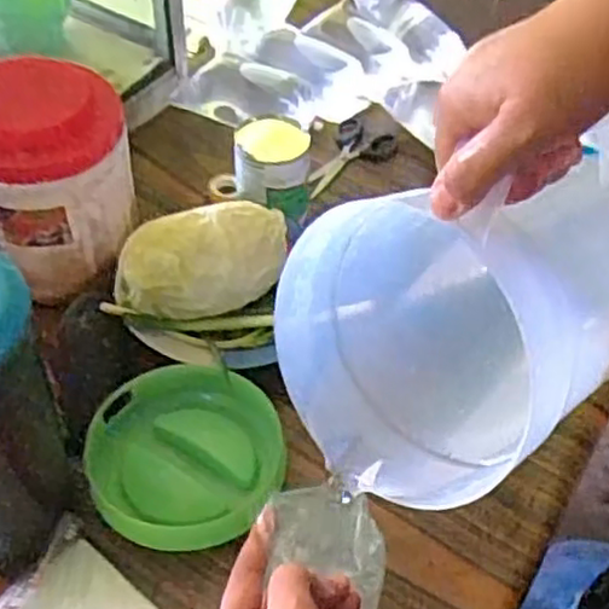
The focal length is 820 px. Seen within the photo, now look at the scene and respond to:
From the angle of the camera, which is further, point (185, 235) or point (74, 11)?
point (74, 11)

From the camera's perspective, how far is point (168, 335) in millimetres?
734

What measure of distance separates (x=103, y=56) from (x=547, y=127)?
815 mm

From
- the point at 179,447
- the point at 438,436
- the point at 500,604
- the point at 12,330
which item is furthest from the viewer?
the point at 179,447

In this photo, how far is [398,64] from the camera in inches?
39.46

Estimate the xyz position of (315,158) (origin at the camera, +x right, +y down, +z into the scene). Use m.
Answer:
(0.015, -0.163, 0.944)

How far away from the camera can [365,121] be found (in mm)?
999

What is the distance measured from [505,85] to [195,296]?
447 millimetres

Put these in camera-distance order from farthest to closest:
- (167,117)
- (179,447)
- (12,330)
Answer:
(167,117), (179,447), (12,330)

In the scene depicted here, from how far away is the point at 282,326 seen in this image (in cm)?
45.5

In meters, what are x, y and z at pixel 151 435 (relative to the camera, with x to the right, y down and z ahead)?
(-0.126, 0.110, 0.682)

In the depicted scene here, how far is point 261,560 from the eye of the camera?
43.0 cm

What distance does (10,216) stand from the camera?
2.370ft

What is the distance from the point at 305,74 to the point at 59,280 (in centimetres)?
39.7

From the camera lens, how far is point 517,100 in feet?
1.013

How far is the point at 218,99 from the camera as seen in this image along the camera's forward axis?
3.320 feet

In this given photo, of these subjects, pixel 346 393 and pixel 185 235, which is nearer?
pixel 346 393

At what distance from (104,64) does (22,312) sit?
0.587 m

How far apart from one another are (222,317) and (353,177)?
28.0 cm

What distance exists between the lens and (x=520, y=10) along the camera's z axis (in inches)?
69.87

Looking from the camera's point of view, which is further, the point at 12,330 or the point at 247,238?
the point at 247,238

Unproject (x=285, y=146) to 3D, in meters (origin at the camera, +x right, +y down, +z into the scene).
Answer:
(-0.017, -0.153, 0.819)

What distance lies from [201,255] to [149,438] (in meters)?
0.161
